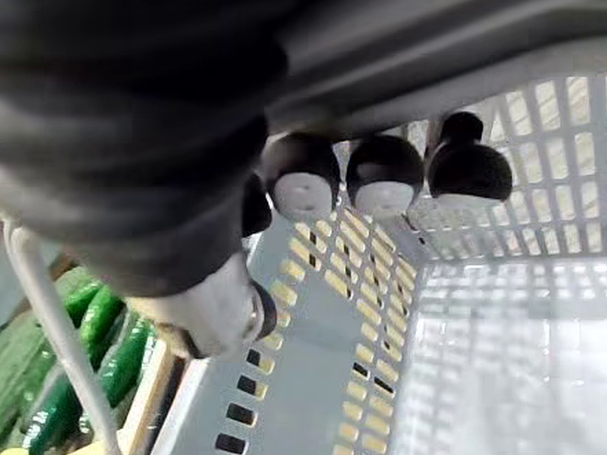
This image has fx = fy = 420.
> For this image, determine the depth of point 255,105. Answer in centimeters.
Point 255,105 is at a depth of 6.0 centimeters.
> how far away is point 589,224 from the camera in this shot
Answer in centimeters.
Seen from the camera, point 589,224 lies at a depth of 28.3 centimeters.
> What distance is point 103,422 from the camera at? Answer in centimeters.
The camera is separated from point 103,422 by 15.6 centimeters.
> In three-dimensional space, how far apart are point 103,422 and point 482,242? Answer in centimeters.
Point 103,422 and point 482,242 sit about 28.5 centimeters from each other.
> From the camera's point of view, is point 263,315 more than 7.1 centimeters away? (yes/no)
Yes
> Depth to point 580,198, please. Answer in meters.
Point 580,198 is at a depth of 0.269 meters.
